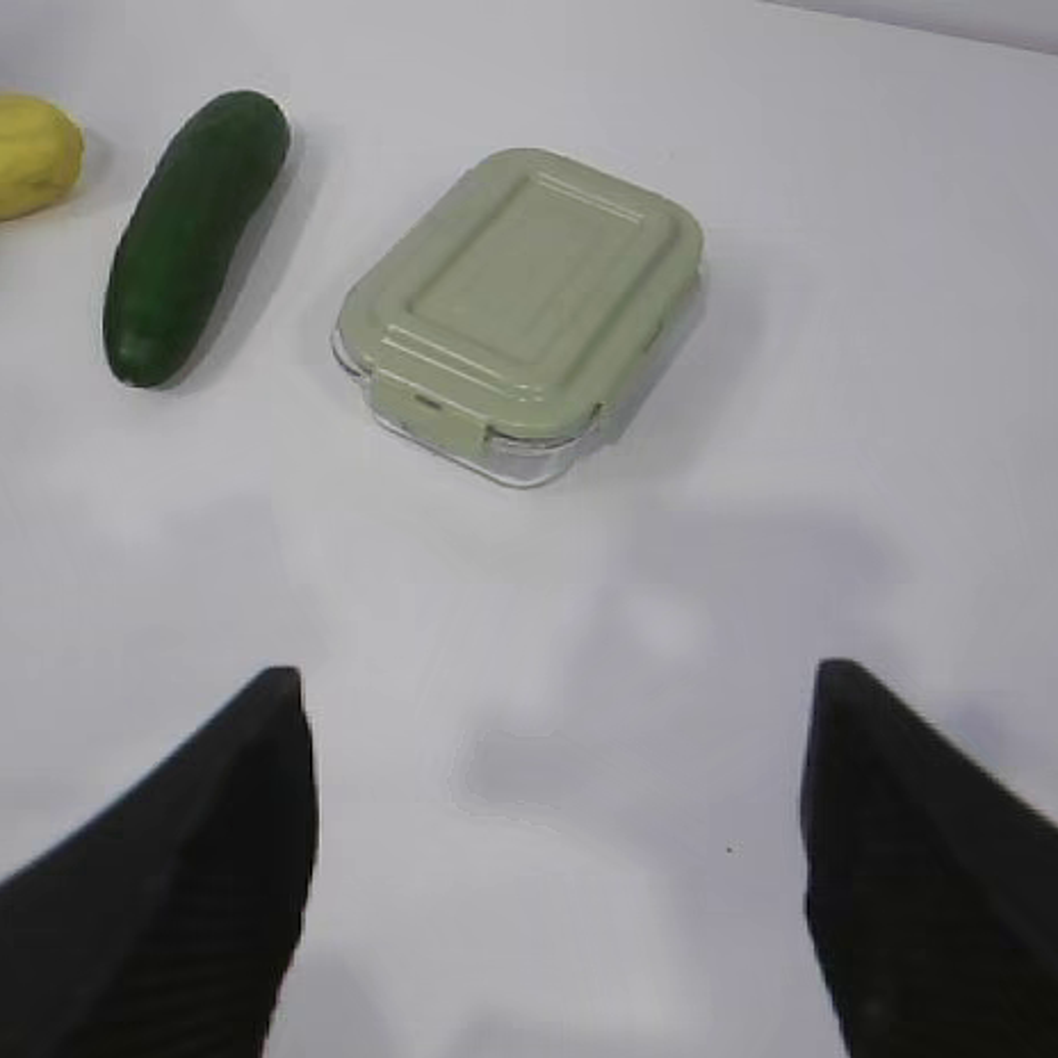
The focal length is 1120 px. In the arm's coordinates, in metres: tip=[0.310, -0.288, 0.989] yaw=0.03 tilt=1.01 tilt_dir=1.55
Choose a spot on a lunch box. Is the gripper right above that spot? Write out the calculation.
Lunch box: at (521, 299)
Spot straight below the gripper: (480, 1052)
Offset right in the image ~ 0.007 m
Offset up in the image ~ 0.237 m
Image right, in the arm's axes = (cos(yaw), sin(yaw)) = (cos(0.03), sin(0.03)) = (1.000, 0.030)
Image up, in the arm's axes = (-sin(yaw), cos(yaw)) = (-0.030, 1.000)
Move = offset right * image right + offset up * image up = 0.007 * (1.000, 0.030) + 0.237 * (-0.030, 1.000) = (0.000, 0.237) m
New position = tip + move = (0.310, -0.288) + (0.000, 0.237) = (0.310, -0.051) m
Distance to move = sqrt(0.000**2 + 0.237**2) = 0.237 m
Lined up (within 0.02 m)? 0.237 >= 0.02, so no
